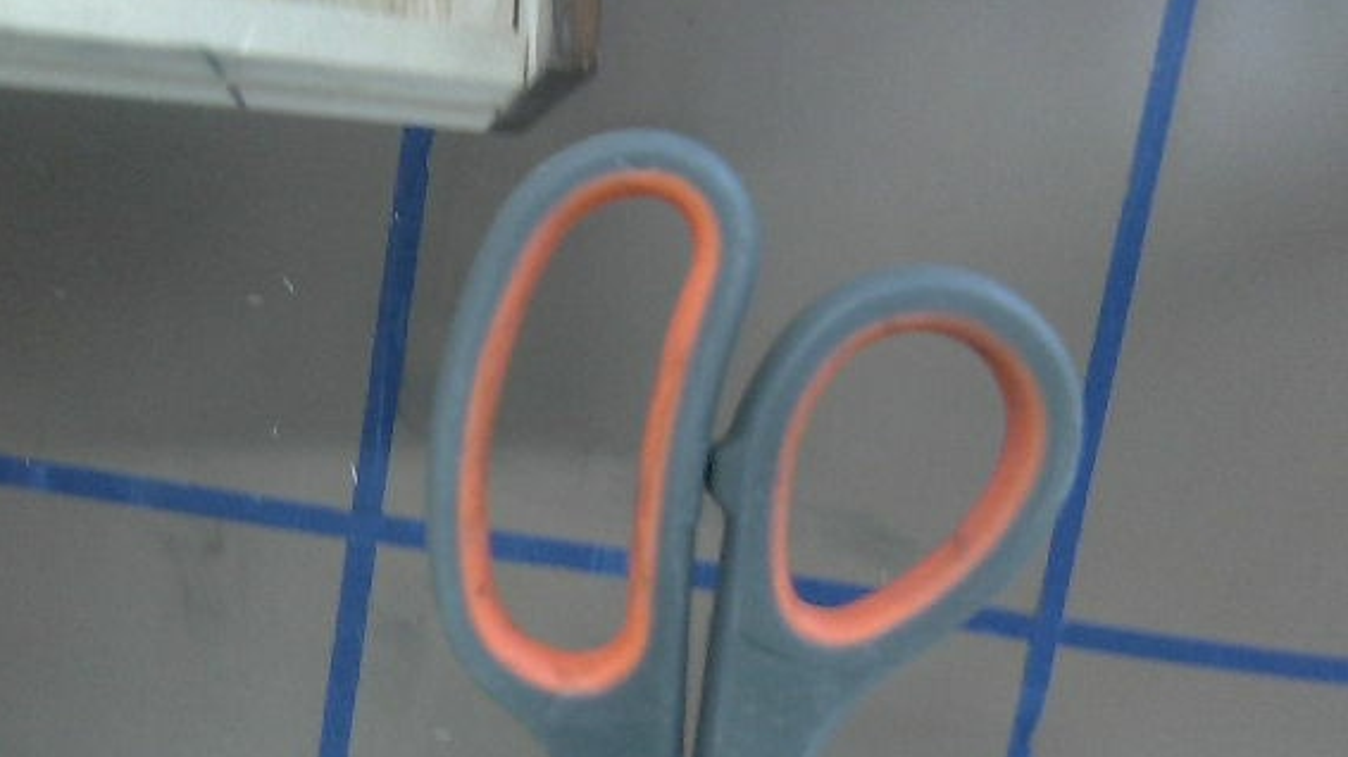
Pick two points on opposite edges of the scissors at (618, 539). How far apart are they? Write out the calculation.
Actual size ≈ 6.7 cm
Edges: (435, 421), (861, 696)
Size in the image = sqrt((861 - 435)^2 + (696 - 421)^2) = 507 px
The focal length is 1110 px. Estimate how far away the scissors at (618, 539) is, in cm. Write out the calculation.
Distance from the camera = focal length * actual size / size in the image = 1110 * 6.7 / 507 = 14.7 cm
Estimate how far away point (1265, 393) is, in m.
0.38
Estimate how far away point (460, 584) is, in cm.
14.7
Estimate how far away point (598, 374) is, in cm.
36.5
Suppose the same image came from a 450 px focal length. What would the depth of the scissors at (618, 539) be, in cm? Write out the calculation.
Distance from the camera = focal length * actual size / size in the image = 450 * 6.7 / 507 = 5.9 cm
